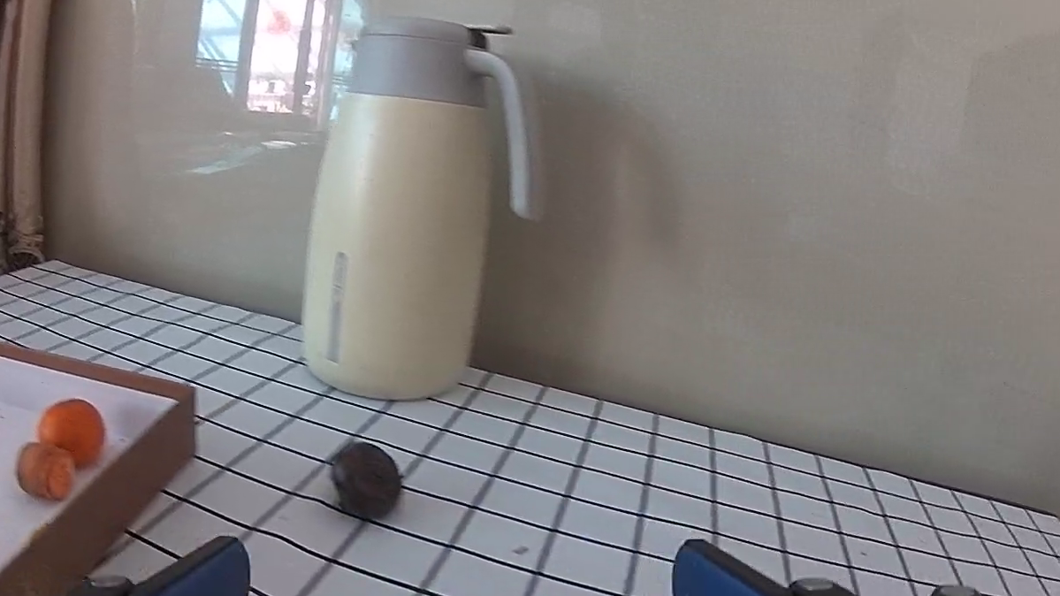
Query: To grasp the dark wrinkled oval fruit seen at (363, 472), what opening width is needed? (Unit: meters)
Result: Approximately 0.035 m.
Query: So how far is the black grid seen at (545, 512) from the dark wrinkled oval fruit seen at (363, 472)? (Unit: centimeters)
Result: Looks like 11.0 cm.
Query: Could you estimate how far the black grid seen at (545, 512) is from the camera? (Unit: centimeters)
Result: 38.0 cm from the camera.
